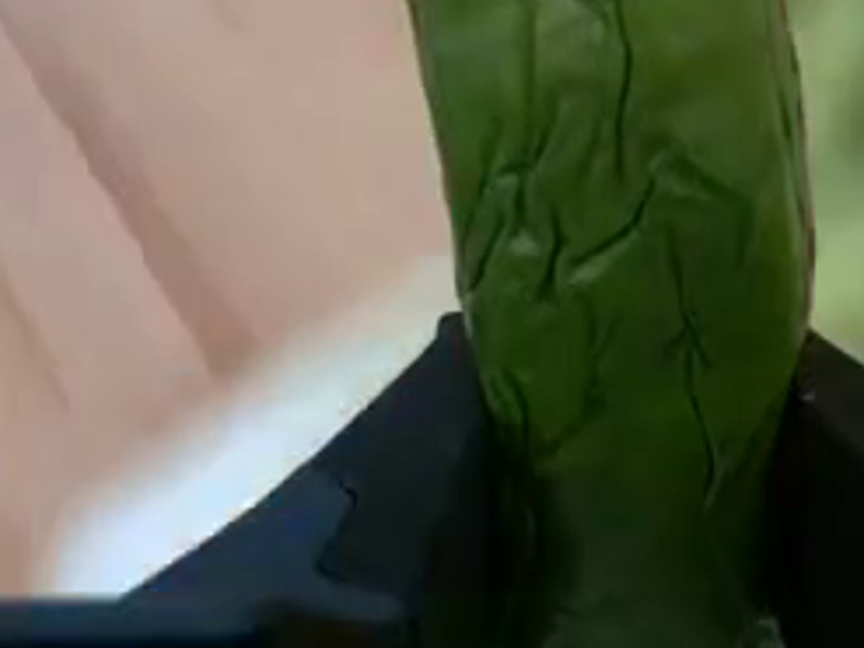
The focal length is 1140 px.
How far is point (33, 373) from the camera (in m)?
0.343
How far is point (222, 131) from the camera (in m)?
0.326
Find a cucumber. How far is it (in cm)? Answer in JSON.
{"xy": [606, 194], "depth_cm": 8.0}
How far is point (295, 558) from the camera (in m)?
0.061
